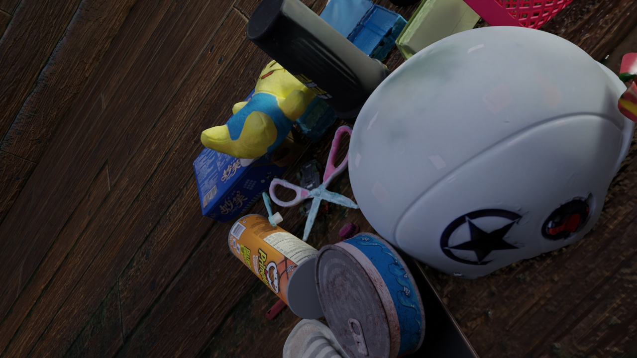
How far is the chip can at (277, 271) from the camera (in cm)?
60.7
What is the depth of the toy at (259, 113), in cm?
68.6
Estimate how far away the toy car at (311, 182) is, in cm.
66.6
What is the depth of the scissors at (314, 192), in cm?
63.7
